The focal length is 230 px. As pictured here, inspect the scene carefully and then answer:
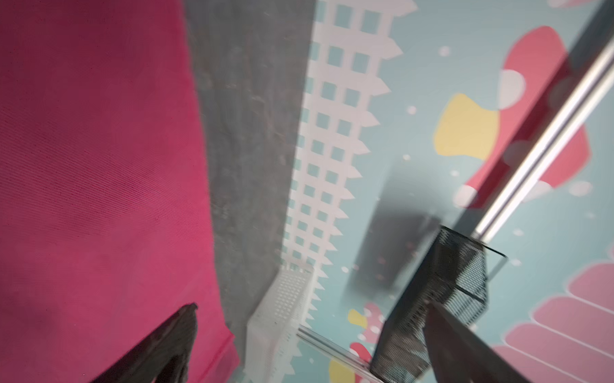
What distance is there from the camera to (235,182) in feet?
1.091

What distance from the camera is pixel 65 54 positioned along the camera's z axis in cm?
13.0

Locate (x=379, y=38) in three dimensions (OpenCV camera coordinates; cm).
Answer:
(12.9, -25.4, 40.0)

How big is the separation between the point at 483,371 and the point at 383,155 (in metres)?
0.459

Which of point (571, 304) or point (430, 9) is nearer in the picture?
point (430, 9)

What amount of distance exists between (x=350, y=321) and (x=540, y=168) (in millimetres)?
667

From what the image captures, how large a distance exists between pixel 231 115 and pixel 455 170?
0.428 meters

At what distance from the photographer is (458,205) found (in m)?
0.479

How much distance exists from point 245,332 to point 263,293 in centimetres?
9.9

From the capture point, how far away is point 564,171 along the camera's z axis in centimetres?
38.4

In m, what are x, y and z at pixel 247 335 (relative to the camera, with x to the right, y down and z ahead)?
(-0.161, 0.367, 0.626)

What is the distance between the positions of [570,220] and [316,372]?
84.4cm

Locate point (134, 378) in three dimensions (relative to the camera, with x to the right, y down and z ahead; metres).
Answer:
(-0.048, 0.049, 0.065)

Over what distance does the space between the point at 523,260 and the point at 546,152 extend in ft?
0.822

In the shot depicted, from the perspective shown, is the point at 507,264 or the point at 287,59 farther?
the point at 507,264

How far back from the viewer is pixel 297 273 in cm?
72.1

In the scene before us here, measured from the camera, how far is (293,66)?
1.243 ft

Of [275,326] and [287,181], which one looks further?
[275,326]

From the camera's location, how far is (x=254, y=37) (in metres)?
0.266

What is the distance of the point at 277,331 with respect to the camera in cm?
57.0

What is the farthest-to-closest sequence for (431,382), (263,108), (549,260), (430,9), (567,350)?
(431,382) > (567,350) > (549,260) > (430,9) > (263,108)

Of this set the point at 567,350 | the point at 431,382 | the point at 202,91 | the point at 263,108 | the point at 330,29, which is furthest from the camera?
the point at 431,382

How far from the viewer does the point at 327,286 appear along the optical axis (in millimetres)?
755
